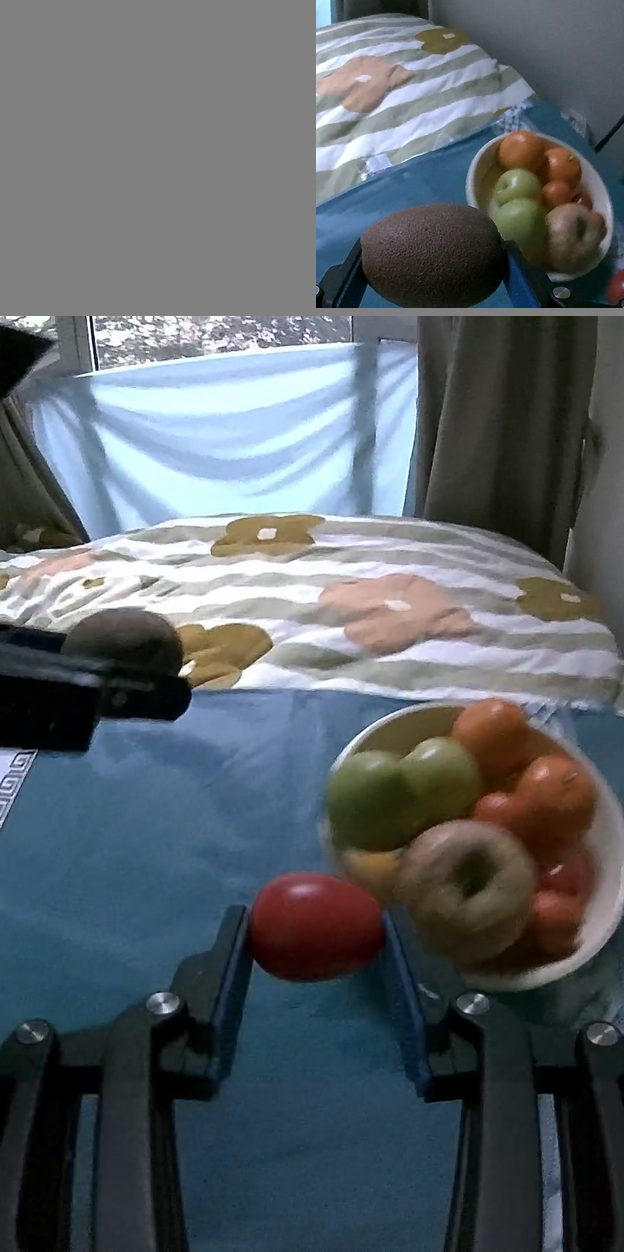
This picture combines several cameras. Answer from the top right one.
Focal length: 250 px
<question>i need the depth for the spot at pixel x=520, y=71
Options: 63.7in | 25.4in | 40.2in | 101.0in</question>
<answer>40.2in</answer>
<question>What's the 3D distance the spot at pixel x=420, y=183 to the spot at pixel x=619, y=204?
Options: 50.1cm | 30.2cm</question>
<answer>30.2cm</answer>
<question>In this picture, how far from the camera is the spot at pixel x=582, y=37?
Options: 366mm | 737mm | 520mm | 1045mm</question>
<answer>737mm</answer>
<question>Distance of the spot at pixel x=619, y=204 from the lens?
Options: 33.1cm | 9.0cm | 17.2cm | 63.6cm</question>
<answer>33.1cm</answer>
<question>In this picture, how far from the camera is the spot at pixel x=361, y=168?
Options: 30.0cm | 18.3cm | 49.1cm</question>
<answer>49.1cm</answer>
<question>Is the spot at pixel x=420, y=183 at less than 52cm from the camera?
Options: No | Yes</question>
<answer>Yes</answer>
